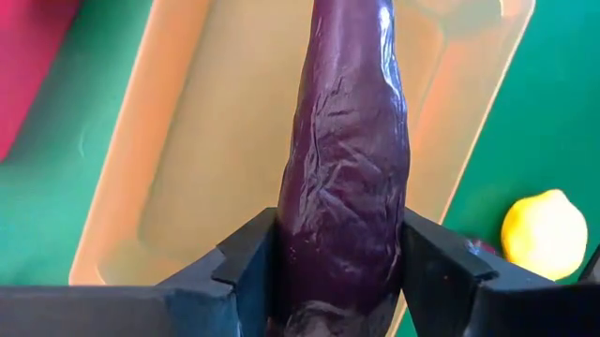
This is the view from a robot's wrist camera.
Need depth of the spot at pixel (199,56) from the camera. 20.4 cm
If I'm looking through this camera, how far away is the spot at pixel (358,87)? 8.6 cm
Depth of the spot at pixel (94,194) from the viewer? 21.2 cm
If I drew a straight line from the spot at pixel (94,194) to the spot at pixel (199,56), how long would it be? 12.2 cm
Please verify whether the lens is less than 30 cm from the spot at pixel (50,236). Yes
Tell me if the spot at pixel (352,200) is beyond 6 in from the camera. No
